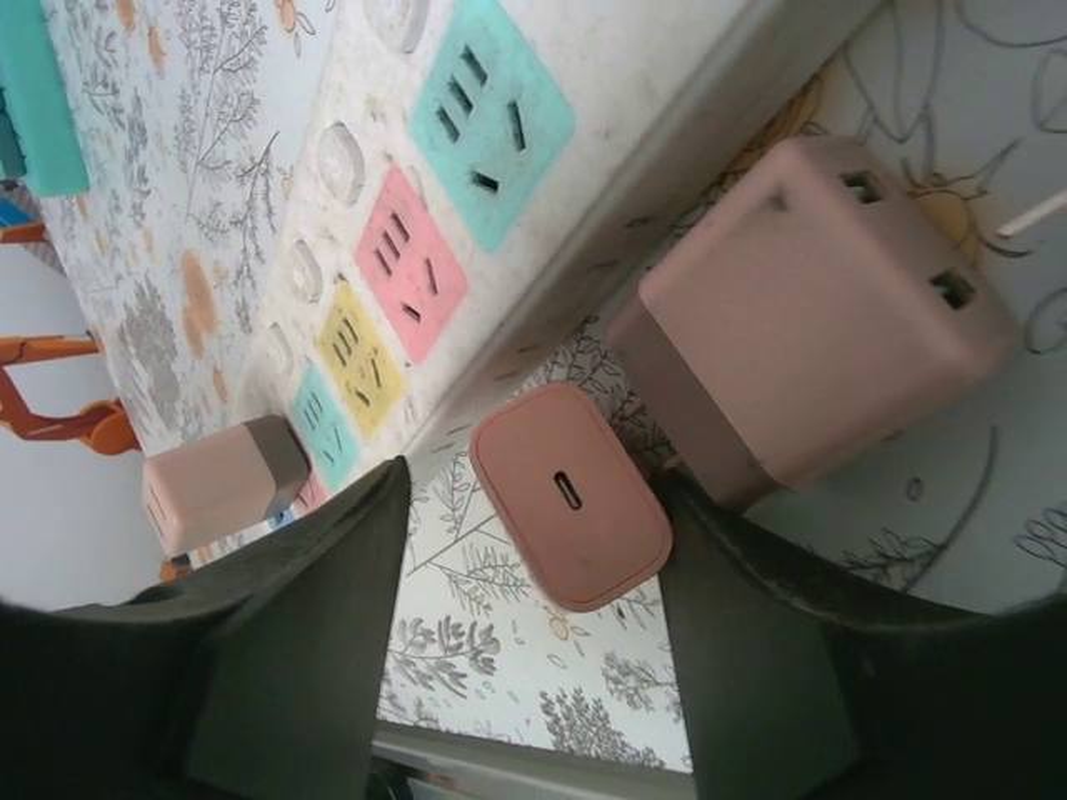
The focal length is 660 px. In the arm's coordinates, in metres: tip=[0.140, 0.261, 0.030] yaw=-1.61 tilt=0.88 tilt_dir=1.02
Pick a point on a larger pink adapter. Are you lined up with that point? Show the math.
Larger pink adapter: at (809, 317)
Going straight down, the gripper lands at: (597, 445)
Offset right in the image ≈ 0.057 m
Offset up in the image ≈ 0.056 m
Image right, in the arm's axes = (cos(yaw), sin(yaw)) = (cos(-1.61), sin(-1.61)) = (-0.039, -0.999)
Image up, in the arm's axes = (-sin(yaw), cos(yaw)) = (0.999, -0.039)
Move = offset right · image right + offset up · image up = 0.057 · (-0.039, -0.999) + 0.056 · (0.999, -0.039) = (0.054, -0.059) m
New position = tip + move = (0.140, 0.261) + (0.054, -0.059) = (0.194, 0.202) m
Length of the move = √(0.054² + (-0.059)²) = 0.080 m
Lined up (within 0.02 m)? 0.080 ≥ 0.02, so no
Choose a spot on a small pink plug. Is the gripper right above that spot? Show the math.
Small pink plug: at (571, 495)
Going straight down, the gripper lands at: (597, 445)
Offset right in the image ≈ 0.023 m (as if seen from straight overhead; perspective puts the point's pixel left of the landing spot)
Offset up in the image ≈ 0.014 m (as if seen from straight overhead; perspective puts the point's pixel below the landing spot)
Image right, in the arm's axes = (cos(yaw), sin(yaw)) = (cos(-1.61), sin(-1.61)) = (-0.039, -0.999)
Image up, in the arm's axes = (-sin(yaw), cos(yaw)) = (0.999, -0.039)
Move = offset right · image right + offset up · image up = 0.023 · (-0.039, -0.999) + 0.014 · (0.999, -0.039) = (0.013, -0.024) m
New position = tip + move = (0.140, 0.261) + (0.013, -0.024) = (0.153, 0.237) m
Length of the move = √(0.013² + (-0.024)²) = 0.027 m
Lined up (within 0.02 m)? 0.027 ≥ 0.02, so no
